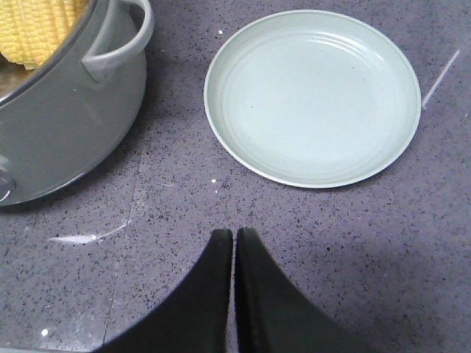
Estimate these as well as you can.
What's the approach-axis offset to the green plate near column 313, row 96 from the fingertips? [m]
about 0.255 meters

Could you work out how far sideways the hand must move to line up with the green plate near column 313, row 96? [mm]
right: 78 millimeters

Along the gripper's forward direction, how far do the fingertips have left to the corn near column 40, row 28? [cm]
about 18.5 centimeters

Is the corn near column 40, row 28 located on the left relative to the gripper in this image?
yes

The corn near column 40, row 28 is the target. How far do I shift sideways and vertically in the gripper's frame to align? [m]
left: 0.138 meters, up: 0.067 meters

